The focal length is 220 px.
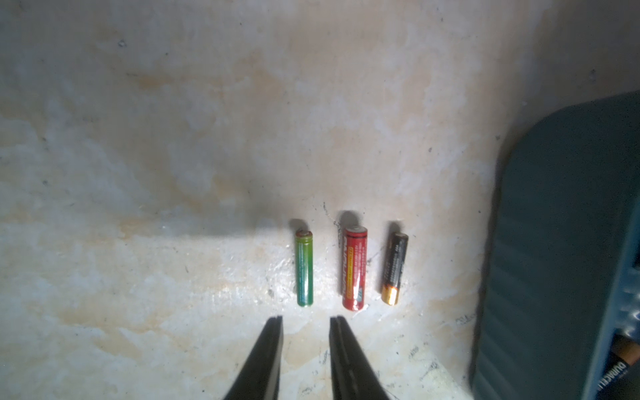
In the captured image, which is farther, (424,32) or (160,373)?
(160,373)

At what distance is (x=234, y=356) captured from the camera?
0.479 feet

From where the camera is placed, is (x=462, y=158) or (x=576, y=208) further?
(x=462, y=158)

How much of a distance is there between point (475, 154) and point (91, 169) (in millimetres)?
215

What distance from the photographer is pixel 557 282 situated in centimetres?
10.5

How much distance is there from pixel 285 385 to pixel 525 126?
0.222 meters

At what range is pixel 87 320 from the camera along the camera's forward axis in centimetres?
13.0

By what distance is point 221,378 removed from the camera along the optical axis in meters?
0.148

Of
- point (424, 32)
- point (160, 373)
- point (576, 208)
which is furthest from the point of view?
point (160, 373)

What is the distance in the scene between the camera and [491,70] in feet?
0.421

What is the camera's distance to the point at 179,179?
121mm

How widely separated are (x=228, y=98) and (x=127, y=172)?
6.5 centimetres

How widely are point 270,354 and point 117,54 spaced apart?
14.2 centimetres

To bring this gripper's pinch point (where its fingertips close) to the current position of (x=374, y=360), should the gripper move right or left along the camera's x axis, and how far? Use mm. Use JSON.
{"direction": "right", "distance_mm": 45}

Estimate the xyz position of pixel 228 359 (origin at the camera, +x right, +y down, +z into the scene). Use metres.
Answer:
(-0.054, 0.097, 0.146)

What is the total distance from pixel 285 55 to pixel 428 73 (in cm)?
8.0

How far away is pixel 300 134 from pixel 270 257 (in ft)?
0.229

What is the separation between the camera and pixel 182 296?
0.134 meters

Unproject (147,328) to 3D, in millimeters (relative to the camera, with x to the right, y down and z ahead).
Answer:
(-100, 73, 136)

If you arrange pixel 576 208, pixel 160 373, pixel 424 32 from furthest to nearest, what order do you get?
pixel 160 373, pixel 424 32, pixel 576 208

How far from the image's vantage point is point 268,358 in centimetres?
7.2

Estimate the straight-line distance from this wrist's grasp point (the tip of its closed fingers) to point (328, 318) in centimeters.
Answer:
6.0

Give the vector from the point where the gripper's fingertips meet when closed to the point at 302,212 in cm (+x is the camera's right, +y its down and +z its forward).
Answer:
(-0.6, -4.4, 3.7)

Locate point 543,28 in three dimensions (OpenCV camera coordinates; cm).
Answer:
(13.2, -9.2, 12.7)

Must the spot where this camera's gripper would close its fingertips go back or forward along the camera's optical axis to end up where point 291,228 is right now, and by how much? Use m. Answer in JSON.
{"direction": "forward", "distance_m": 0.038}

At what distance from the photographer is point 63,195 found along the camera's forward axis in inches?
4.57
